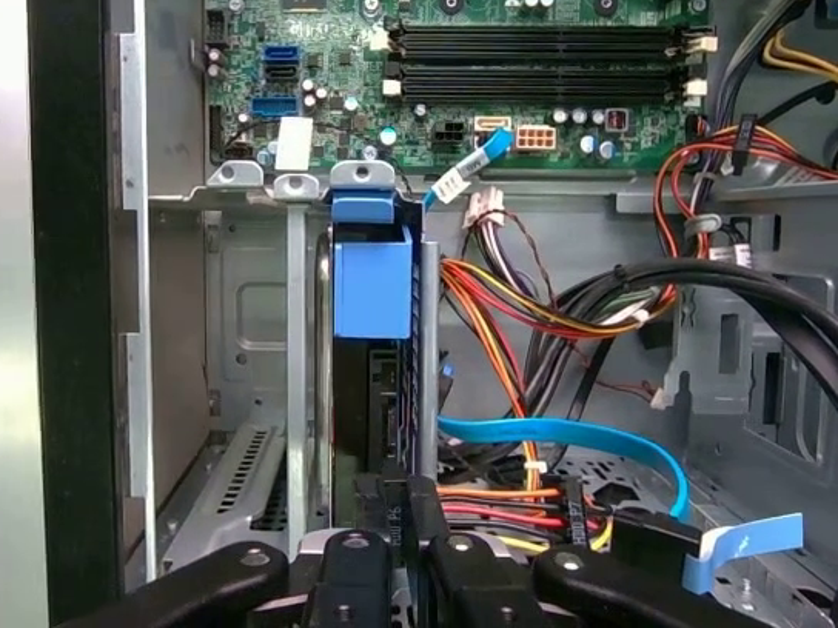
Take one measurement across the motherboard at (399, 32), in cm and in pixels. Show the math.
Actual span ≈ 23.8 cm
Edge pixels: (205, 32), (709, 32)
Span in the image = 709 − 205 = 504 px
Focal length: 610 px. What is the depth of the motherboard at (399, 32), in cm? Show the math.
Distance = focal length × actual span / span in the image = 610 × 23.8 / 504 = 28.8 cm
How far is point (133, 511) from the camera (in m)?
0.16
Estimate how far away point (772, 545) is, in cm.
13.0
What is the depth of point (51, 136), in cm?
14.9
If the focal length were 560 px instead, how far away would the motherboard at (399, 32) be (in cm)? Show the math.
Distance = focal length × actual span / span in the image = 560 × 23.8 / 504 = 26.4 cm
